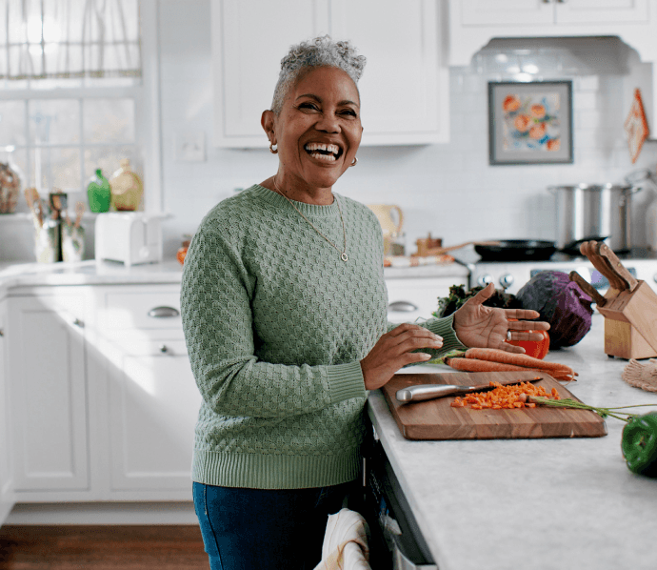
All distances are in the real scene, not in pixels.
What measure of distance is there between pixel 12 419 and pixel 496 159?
2739mm

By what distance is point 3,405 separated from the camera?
2.82 meters

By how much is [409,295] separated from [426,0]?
1.43 meters

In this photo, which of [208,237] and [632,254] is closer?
[208,237]

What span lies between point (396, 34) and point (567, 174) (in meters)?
1.26

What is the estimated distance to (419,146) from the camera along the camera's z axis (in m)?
3.71

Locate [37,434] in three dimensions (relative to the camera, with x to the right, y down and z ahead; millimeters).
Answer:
(-1275, 653, 2953)

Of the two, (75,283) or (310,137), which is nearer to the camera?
(310,137)

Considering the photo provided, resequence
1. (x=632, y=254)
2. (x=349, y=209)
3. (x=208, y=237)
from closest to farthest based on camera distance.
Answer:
(x=208, y=237), (x=349, y=209), (x=632, y=254)

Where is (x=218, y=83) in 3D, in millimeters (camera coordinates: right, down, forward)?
(-532, -973, 3258)

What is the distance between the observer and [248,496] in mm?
1243

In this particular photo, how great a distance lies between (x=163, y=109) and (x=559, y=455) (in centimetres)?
322

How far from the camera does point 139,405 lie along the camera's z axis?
2.96m

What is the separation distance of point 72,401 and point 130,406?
0.25m

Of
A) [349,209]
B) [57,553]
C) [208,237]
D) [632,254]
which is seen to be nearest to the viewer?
[208,237]

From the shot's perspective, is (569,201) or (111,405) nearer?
(111,405)

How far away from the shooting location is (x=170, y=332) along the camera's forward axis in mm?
2934

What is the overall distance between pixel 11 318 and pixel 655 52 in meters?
3.25

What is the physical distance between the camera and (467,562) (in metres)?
0.63

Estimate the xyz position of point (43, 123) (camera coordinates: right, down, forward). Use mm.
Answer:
(-1582, -895, 3738)

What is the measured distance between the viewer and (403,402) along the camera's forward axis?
110 cm

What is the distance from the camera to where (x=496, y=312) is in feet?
4.51

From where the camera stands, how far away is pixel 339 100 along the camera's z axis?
4.13 feet
